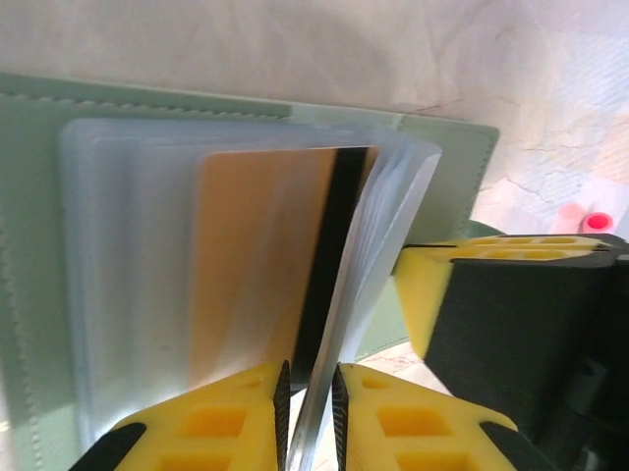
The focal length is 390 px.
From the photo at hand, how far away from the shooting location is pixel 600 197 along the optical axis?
0.352m

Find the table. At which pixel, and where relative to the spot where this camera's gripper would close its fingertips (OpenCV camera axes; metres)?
(295, 39), offset (-0.004, -0.079, -0.008)

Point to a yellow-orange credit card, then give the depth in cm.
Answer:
[256,265], 10.2 cm

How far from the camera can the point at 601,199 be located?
36.2cm

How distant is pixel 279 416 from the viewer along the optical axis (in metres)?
0.072

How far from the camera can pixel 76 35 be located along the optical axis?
6.0cm

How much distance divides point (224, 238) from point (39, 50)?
5.0cm

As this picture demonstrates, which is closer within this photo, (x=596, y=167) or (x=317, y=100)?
(x=317, y=100)

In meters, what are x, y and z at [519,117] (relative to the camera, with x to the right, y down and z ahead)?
(0.095, -0.054, 0.173)

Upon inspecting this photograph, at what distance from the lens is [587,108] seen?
22.5 cm

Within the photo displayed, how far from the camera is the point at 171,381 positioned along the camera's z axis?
104 millimetres

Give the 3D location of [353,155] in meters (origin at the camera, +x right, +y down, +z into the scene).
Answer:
(0.012, -0.023, 0.107)

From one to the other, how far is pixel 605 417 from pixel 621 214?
19.12 inches

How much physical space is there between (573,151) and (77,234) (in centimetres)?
27.9

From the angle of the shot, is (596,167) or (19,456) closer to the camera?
(19,456)

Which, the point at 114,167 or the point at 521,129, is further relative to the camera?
the point at 521,129

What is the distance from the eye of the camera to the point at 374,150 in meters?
0.114

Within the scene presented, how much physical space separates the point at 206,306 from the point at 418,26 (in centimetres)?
9.6

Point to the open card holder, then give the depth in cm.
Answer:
(29,245), 6.9 cm

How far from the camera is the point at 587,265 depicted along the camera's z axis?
9.2 centimetres
